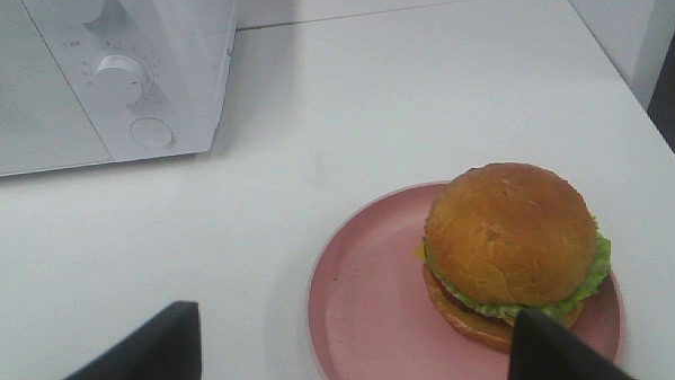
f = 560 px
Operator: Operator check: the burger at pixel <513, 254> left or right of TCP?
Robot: Hmm, right.
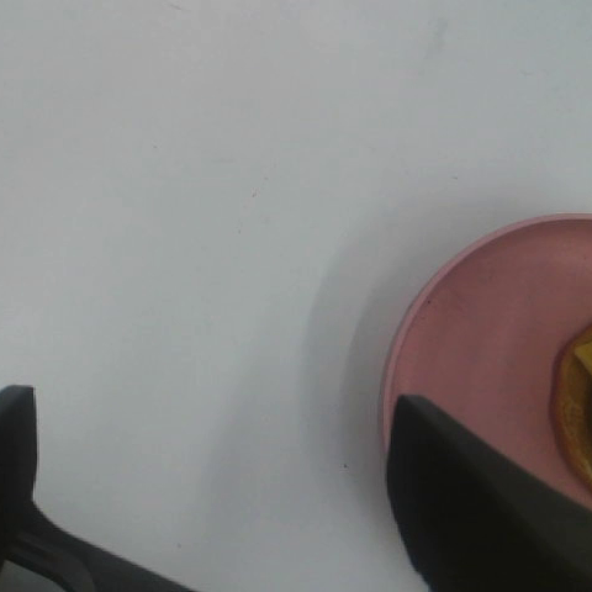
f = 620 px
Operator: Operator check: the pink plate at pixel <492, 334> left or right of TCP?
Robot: Hmm, right.
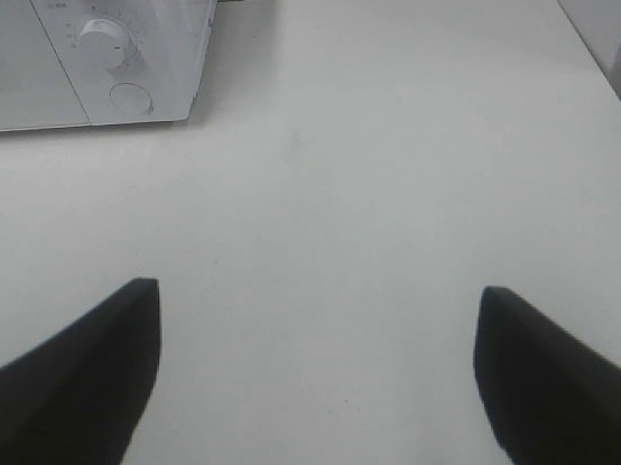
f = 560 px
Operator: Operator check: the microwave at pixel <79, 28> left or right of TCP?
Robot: Hmm, left.
